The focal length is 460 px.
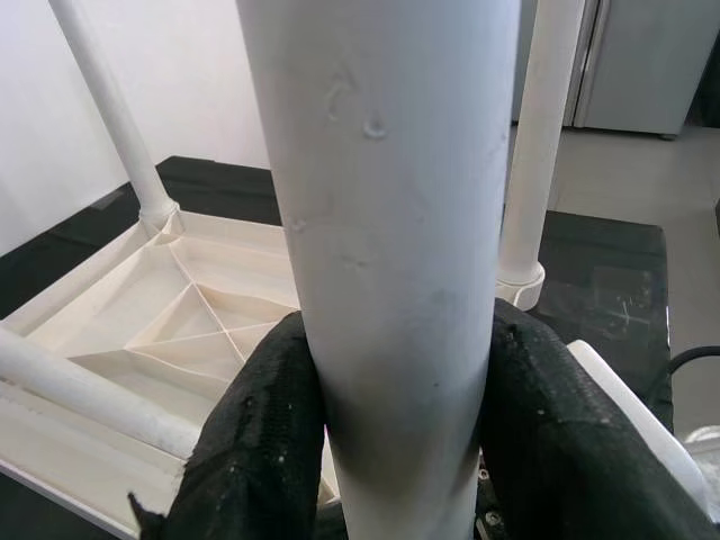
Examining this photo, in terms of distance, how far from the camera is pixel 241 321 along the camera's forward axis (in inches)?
17.47

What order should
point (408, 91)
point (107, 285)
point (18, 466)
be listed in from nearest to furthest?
1. point (408, 91)
2. point (18, 466)
3. point (107, 285)

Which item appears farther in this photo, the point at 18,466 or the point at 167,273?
the point at 167,273

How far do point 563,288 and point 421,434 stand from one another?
0.448 m

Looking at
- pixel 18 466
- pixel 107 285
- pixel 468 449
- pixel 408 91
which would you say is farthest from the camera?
pixel 107 285

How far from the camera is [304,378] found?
0.071 meters

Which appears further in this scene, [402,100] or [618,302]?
[618,302]

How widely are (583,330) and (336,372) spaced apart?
423mm

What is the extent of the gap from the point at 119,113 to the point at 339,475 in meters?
0.483

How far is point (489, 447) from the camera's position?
0.237 ft

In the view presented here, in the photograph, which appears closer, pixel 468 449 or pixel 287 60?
pixel 287 60

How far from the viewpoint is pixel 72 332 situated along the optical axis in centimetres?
44.8

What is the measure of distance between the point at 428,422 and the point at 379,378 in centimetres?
1.1

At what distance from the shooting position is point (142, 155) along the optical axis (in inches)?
19.21

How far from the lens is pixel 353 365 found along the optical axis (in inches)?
2.63

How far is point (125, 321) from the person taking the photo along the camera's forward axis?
457mm

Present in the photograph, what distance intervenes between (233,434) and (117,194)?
2.511 ft

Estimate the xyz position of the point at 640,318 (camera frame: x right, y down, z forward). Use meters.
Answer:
(0.266, 0.048, 0.435)

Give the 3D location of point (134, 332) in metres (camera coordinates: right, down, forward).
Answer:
(-0.223, 0.062, 0.443)

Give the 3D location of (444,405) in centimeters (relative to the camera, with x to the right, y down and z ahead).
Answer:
(1.2, 2.0, 6.8)

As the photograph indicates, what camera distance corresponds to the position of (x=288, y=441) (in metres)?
0.061

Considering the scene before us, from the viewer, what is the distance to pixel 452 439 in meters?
0.072
